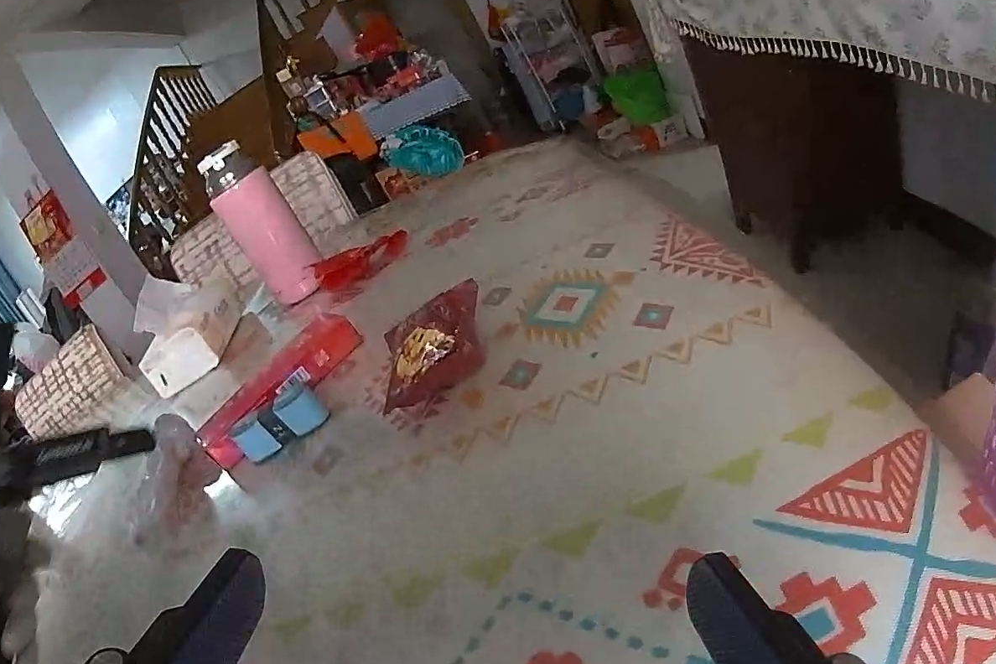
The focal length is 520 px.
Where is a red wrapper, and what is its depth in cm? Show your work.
Location: (434, 346)
Edge pixels: (411, 314), (453, 386)
Size in the image = √((453 − 411)² + (386 − 314)²) = 83 px
True size ≈ 4.2 cm
Depth = focal length × true size ÷ size in the image = 520 × 4.2 ÷ 83 = 26.3 cm
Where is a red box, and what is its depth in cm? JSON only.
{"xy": [327, 339], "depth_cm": 34.6}
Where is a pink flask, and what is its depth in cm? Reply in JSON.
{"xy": [248, 203], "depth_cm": 44.2}
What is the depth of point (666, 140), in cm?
251.4
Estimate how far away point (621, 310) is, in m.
0.254
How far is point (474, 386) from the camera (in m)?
0.263
